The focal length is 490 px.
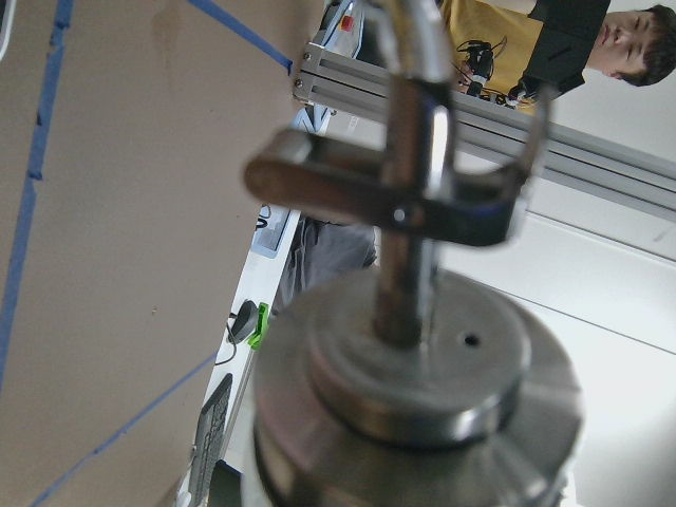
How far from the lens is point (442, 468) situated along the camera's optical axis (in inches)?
4.33

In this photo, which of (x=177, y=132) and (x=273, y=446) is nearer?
(x=273, y=446)

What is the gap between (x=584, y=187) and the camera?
1.834ft

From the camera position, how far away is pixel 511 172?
13.0cm

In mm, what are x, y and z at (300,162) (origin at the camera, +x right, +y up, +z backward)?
(-10, 24, -130)

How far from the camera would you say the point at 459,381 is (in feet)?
0.383

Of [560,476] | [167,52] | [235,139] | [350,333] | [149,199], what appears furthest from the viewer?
[235,139]

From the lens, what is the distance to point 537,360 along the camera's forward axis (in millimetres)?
130

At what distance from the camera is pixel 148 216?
1.275ft

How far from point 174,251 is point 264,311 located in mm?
857

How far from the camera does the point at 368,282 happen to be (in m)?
0.146

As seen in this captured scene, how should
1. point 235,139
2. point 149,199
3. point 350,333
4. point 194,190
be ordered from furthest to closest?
1. point 235,139
2. point 194,190
3. point 149,199
4. point 350,333

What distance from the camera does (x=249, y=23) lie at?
438 millimetres

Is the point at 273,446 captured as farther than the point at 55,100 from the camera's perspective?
No

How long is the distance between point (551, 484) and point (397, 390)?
3.8cm

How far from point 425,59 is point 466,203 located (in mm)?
35

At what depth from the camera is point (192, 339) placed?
0.590m

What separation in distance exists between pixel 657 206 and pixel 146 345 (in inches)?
22.20

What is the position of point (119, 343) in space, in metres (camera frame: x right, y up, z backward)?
(-0.188, -0.079, -0.419)

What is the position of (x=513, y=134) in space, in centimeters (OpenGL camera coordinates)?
(20.0, 13.4, -56.0)

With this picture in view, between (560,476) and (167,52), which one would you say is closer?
(560,476)

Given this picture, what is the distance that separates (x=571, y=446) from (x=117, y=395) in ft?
1.419

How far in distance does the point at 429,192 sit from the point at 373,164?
3.1 centimetres
